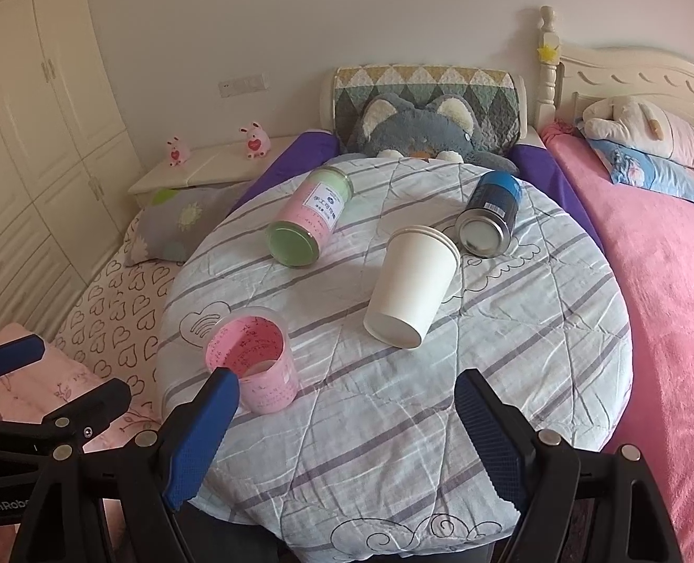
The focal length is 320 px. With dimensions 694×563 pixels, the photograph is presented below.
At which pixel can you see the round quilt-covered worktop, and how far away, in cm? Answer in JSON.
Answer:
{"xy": [377, 427], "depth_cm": 22.9}

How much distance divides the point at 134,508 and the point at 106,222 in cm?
207.8

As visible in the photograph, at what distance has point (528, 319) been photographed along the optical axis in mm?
275

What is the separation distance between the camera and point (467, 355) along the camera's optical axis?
0.261m

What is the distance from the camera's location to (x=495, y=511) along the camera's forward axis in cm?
16.7

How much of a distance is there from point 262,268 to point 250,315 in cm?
14.4

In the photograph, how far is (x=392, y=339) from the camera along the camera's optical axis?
274mm

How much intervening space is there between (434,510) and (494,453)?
5.87 inches

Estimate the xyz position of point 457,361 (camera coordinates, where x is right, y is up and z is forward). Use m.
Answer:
(0.094, -0.068, 0.259)

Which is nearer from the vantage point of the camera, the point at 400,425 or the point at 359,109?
the point at 400,425

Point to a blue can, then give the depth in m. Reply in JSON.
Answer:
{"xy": [490, 215], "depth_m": 0.309}

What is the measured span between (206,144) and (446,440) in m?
1.787

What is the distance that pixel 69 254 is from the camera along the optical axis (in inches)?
51.00

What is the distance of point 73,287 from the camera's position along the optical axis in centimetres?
134.4

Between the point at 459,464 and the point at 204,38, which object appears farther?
the point at 204,38

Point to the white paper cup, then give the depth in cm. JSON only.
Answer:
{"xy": [411, 290], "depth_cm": 25.7}

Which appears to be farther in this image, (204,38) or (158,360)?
(204,38)

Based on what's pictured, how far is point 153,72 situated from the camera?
4.100 ft

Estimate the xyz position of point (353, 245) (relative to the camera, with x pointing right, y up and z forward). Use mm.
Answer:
(8, 44, 387)

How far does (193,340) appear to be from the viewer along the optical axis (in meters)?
0.308

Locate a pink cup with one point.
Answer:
(256, 364)
